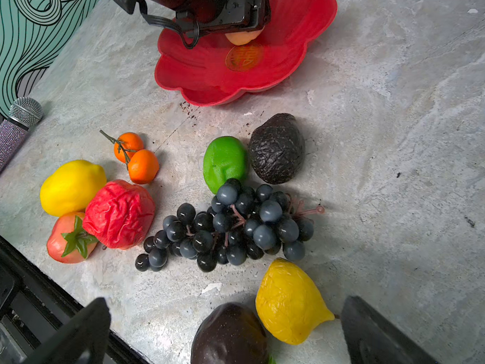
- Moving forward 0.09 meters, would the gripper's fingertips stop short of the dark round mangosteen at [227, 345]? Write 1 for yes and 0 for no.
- 0
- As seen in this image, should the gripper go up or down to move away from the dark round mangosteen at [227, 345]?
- up
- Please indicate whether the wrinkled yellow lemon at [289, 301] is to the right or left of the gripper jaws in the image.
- right
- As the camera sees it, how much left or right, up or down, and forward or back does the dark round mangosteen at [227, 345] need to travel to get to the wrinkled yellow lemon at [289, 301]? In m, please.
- 0.044 meters right; 0.028 meters up; 0.002 meters forward
